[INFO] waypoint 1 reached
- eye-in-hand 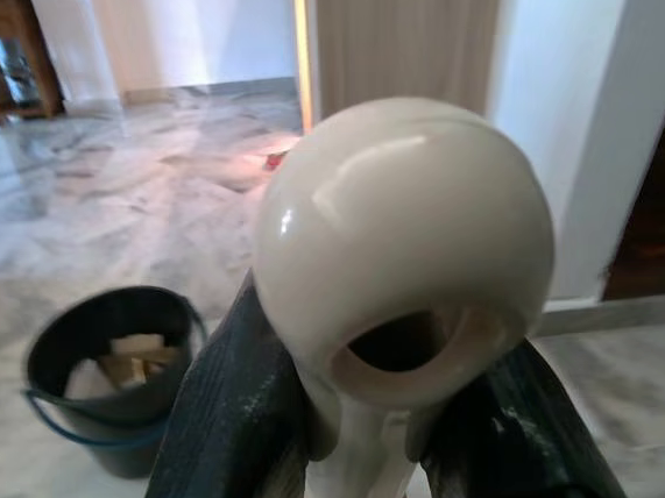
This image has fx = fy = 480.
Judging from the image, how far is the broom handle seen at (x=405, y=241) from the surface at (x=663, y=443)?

44.1 in

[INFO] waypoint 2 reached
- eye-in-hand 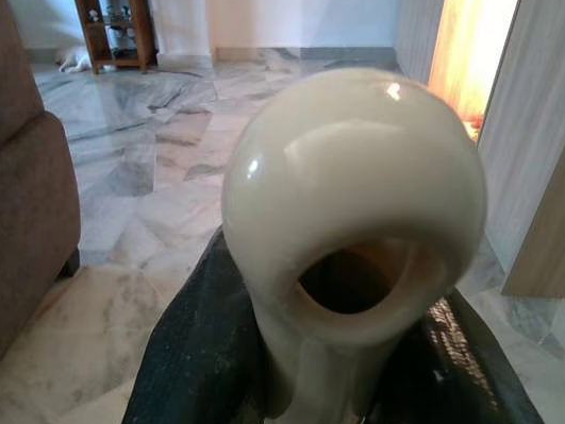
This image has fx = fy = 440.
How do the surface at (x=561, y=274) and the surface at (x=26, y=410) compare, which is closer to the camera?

The surface at (x=26, y=410)

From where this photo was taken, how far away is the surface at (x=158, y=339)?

2.5 in

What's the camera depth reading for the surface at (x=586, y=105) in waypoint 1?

35.8 in

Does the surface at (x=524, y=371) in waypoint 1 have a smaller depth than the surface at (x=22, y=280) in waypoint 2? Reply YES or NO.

YES

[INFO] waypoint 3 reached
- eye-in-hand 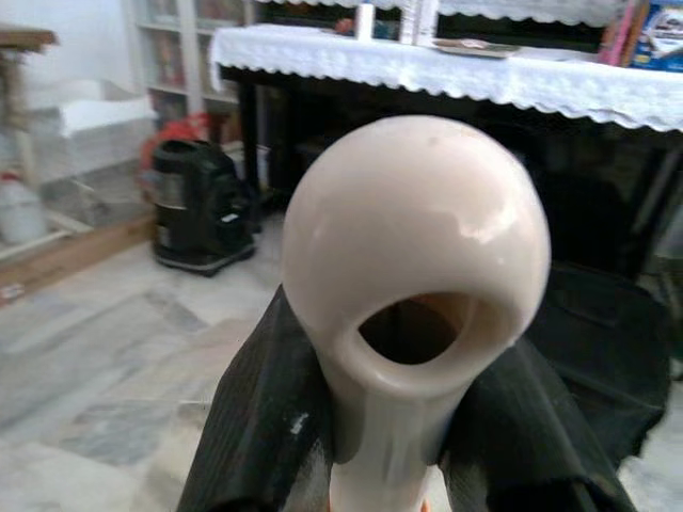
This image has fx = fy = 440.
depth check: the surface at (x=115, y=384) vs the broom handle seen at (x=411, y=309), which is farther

The surface at (x=115, y=384)

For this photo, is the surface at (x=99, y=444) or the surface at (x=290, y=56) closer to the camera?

The surface at (x=99, y=444)

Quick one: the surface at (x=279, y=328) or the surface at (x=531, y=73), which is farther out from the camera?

The surface at (x=531, y=73)

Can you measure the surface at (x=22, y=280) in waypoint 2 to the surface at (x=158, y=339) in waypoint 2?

37.9 in

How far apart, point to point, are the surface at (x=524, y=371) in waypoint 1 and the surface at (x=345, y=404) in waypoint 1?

1.0 in

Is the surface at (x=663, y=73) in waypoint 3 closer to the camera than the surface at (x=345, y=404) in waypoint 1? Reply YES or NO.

NO

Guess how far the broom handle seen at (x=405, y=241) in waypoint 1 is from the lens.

2.2 in

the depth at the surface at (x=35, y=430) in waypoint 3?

35.7 in

